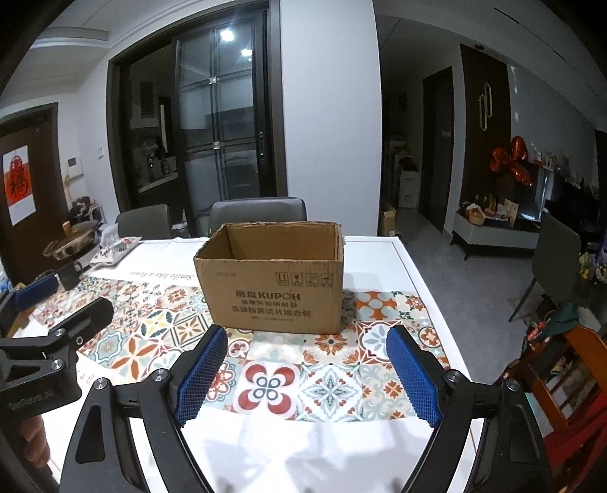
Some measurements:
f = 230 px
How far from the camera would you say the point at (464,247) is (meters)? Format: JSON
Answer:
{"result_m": 2.138}
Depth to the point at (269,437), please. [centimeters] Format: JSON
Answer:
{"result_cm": 23.6}
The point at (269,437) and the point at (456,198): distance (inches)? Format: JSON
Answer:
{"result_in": 106.7}
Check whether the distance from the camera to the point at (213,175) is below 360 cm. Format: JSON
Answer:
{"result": true}
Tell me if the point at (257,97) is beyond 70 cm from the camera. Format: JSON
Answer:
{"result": true}
